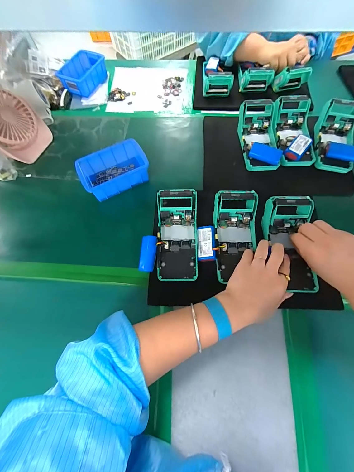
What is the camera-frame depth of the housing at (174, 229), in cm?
36.7
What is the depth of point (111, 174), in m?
0.42
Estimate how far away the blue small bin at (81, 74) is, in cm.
63.1
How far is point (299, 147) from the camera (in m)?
0.44
